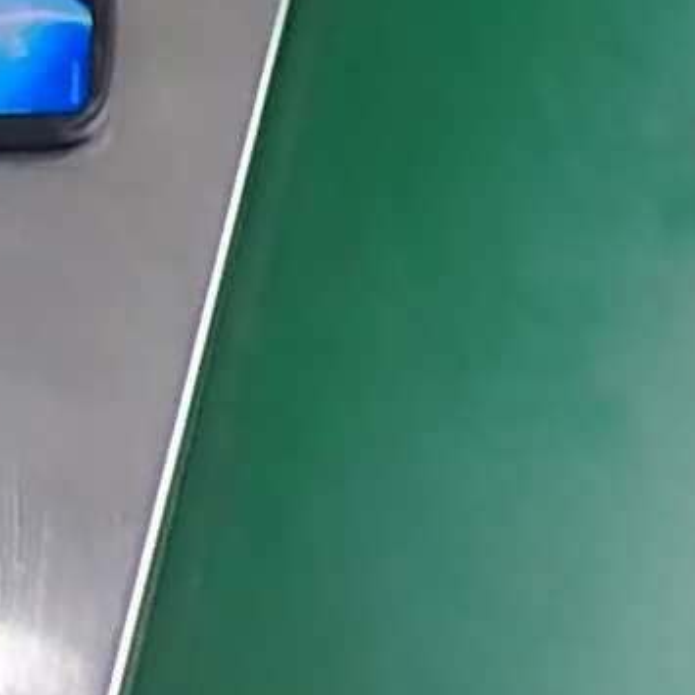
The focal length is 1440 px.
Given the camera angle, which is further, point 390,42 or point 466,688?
point 390,42

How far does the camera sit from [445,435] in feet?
1.48

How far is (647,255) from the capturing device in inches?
19.25

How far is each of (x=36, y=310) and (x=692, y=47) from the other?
257mm

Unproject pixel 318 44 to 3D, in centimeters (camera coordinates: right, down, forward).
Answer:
(-1.1, -11.2, 53.2)

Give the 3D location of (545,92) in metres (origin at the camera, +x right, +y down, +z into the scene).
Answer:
(0.069, -0.090, 0.511)

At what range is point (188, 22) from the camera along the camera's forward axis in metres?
0.50

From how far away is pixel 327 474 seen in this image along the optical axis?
453mm

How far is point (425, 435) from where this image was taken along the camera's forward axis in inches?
17.86

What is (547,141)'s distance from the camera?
1.646 ft

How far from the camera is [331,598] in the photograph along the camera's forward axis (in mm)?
433

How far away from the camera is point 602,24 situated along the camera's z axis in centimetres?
53.4

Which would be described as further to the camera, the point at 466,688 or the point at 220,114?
the point at 220,114

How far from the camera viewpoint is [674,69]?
530 mm

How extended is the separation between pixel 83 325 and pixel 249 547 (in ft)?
0.28

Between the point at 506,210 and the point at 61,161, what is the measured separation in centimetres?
15.0

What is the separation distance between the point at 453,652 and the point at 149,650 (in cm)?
9.0

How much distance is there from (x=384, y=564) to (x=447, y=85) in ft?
0.59

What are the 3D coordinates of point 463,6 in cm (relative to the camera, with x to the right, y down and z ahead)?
(4.2, -12.5, 53.1)

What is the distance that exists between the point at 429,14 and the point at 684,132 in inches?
3.95
